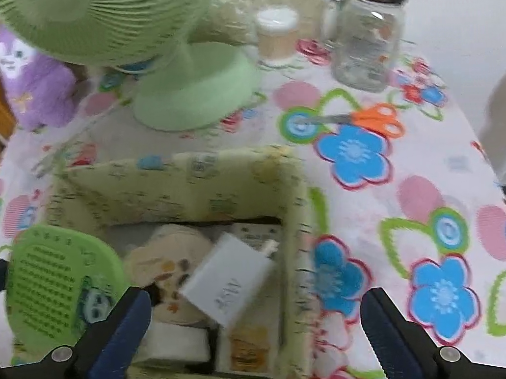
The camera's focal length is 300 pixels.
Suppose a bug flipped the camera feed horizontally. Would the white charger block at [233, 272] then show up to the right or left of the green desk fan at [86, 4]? left
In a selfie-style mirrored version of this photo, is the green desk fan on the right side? yes
